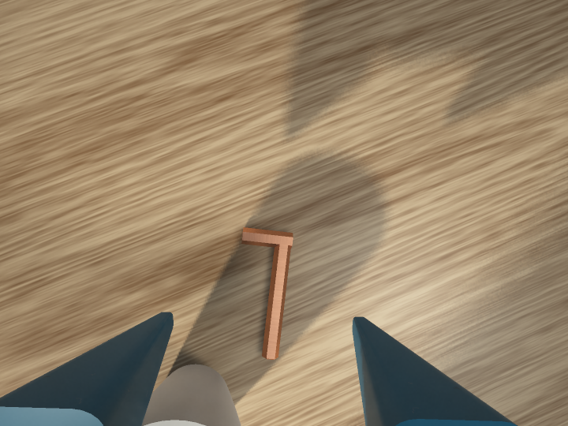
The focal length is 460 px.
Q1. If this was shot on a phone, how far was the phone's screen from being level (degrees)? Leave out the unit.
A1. 6

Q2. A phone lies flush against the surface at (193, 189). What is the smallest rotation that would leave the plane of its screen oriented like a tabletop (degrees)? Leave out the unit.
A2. 0

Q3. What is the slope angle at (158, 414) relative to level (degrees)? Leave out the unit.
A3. 86

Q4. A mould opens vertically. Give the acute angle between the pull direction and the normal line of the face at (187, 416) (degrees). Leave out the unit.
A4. 87

